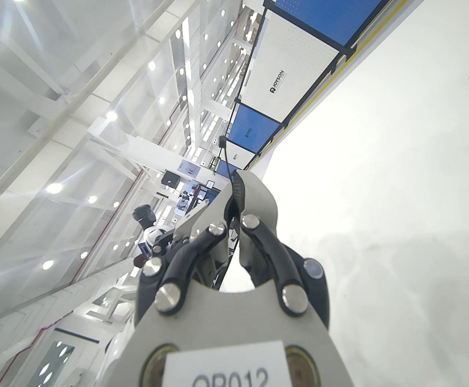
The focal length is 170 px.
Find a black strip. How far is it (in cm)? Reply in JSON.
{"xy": [59, 330], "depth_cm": 426.4}
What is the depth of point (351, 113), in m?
0.303
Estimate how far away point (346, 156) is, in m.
0.265
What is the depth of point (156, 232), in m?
1.497
